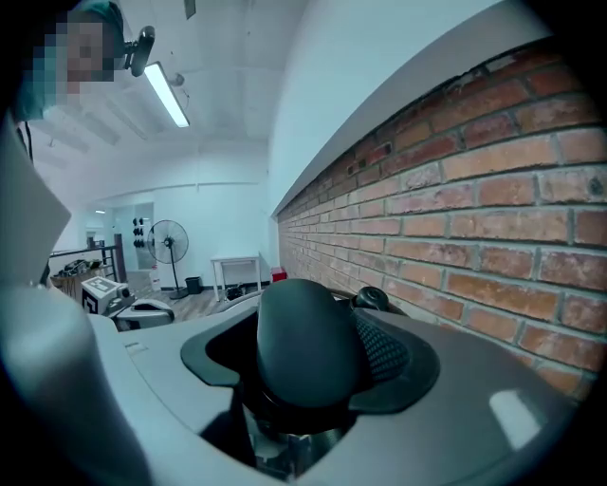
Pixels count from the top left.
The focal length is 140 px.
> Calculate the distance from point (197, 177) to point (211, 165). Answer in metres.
Approx. 0.35 m
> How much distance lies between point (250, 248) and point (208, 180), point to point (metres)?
Approx. 1.61 m
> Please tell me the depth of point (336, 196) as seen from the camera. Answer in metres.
Approx. 0.65 m
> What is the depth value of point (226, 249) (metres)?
Approx. 2.57 m
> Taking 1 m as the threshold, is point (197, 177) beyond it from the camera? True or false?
True
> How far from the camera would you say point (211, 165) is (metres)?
Approx. 2.38 m
